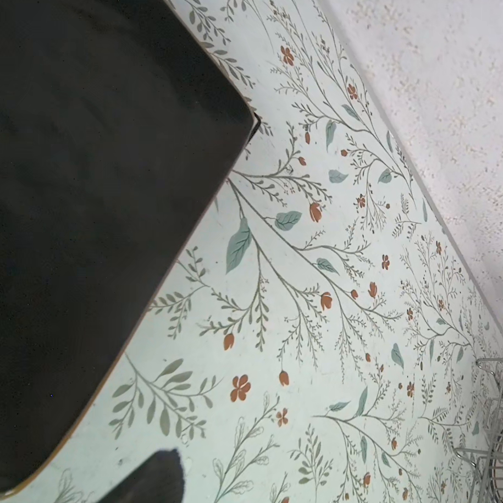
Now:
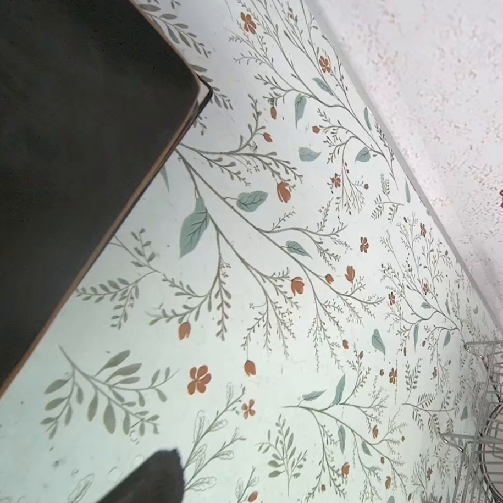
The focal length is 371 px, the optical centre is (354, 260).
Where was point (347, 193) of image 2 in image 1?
[371, 212]
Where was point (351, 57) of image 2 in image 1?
[374, 83]
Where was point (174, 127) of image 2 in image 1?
[231, 158]
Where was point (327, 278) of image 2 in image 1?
[352, 293]
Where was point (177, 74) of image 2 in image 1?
[235, 109]
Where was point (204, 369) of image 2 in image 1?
[244, 378]
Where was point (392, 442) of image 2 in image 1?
[409, 455]
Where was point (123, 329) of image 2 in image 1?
[177, 339]
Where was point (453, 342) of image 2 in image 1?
[465, 357]
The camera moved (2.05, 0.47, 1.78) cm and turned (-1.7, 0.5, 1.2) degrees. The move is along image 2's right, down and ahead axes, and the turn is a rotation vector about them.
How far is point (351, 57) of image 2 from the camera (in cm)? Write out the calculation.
Same point in image 1: (374, 83)
Lens distortion: small, but non-square pixels can throw off triangulation
Depth by eye ~ 41.5 cm
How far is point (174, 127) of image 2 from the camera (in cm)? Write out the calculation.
Same point in image 1: (231, 158)
Lens distortion: small, but non-square pixels can throw off triangulation
Depth by eye ~ 19.4 cm
